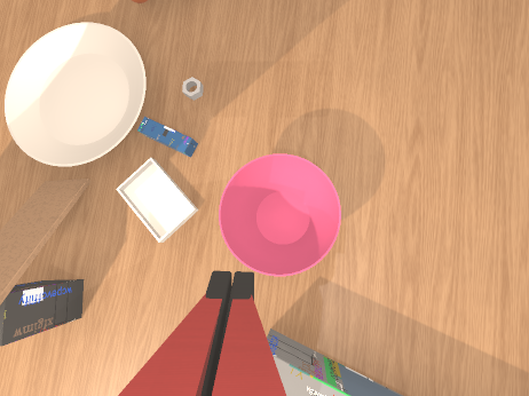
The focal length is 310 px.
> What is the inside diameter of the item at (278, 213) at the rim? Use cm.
9.8
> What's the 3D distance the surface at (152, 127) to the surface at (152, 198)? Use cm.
7.3
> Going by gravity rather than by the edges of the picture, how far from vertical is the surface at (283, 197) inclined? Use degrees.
88
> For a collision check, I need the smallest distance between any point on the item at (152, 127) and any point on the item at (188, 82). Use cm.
4.1
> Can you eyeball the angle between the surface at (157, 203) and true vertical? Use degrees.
90
